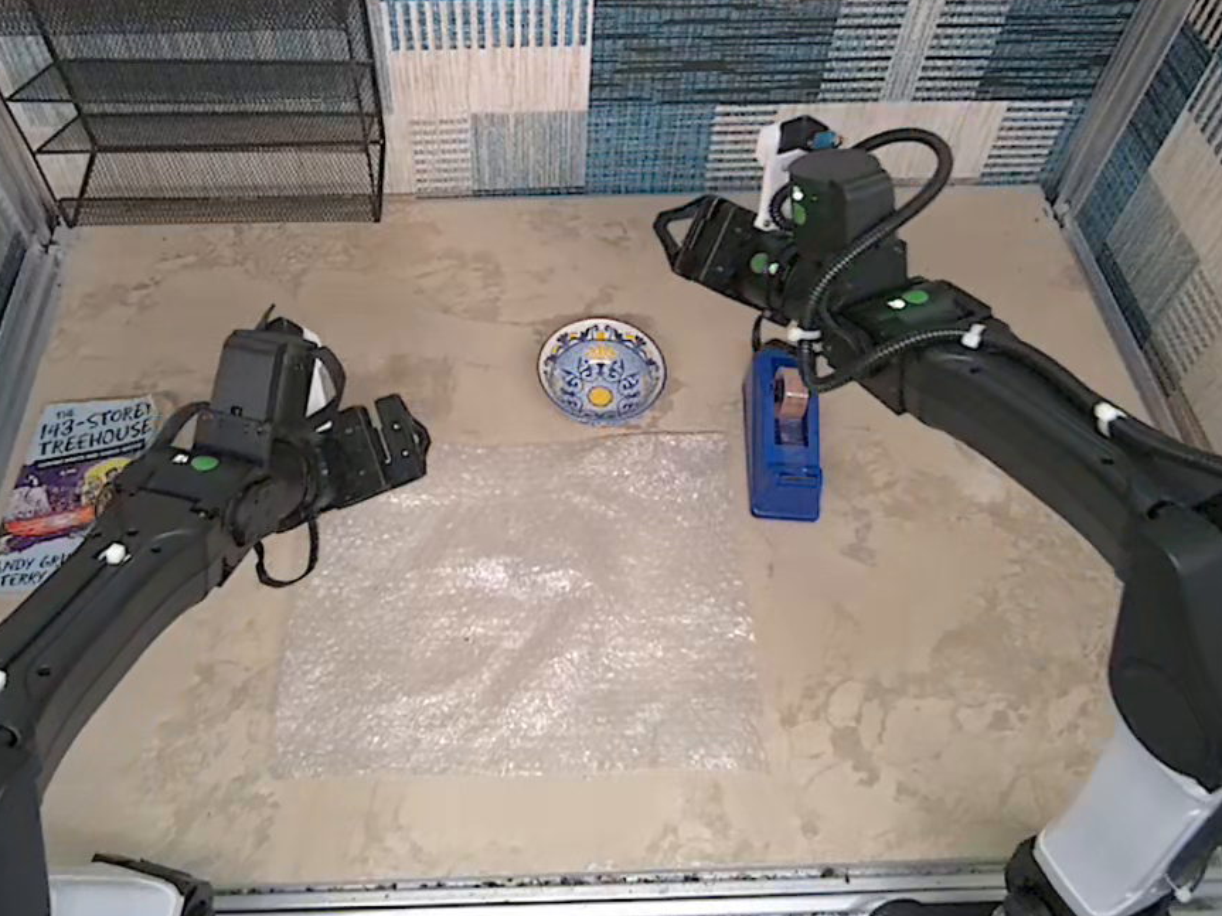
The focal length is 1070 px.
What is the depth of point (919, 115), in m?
1.192
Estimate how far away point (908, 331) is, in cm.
64.1
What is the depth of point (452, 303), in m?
1.140
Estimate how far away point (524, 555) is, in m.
0.939
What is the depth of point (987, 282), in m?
1.155
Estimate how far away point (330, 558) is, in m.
0.946
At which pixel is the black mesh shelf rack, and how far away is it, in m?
(176, 63), 1.134 m
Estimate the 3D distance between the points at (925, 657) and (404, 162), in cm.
73.4
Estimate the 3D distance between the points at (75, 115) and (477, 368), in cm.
50.2
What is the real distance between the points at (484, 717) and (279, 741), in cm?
16.3
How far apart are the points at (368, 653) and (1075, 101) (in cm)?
94.3
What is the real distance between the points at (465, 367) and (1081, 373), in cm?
62.6
